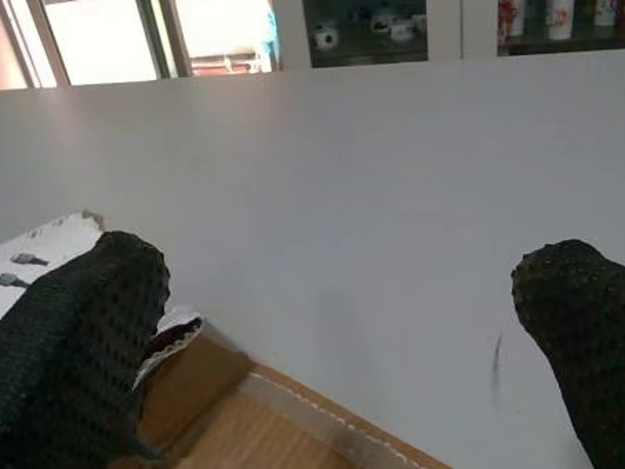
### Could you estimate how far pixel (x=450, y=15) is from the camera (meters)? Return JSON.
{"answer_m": 0.943}

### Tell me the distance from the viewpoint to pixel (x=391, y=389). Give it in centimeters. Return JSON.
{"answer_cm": 20.3}

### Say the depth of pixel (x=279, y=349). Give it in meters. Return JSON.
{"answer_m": 0.231}

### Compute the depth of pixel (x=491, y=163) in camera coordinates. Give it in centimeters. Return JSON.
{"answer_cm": 34.7}

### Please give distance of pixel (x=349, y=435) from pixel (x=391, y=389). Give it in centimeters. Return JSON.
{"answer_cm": 2.6}

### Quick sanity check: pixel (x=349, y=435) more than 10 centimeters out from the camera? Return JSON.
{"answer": true}

